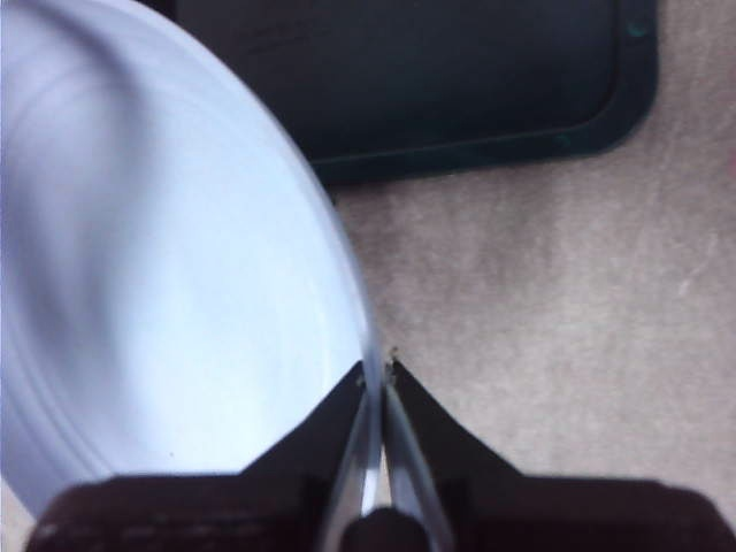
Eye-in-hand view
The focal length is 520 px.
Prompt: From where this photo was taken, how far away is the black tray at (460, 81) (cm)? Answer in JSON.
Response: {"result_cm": 21.1}

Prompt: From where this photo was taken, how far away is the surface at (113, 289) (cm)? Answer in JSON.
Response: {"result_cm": 18.4}

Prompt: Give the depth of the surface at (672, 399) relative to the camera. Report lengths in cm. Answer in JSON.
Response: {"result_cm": 18.9}

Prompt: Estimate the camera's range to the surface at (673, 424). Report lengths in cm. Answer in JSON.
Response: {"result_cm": 19.0}

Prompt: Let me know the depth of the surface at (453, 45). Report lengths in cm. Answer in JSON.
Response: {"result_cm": 21.1}

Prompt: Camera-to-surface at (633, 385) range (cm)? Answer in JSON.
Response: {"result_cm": 19.5}

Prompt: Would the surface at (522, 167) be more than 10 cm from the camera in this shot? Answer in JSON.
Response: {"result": true}

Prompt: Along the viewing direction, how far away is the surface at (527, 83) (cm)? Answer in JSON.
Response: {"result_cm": 19.9}

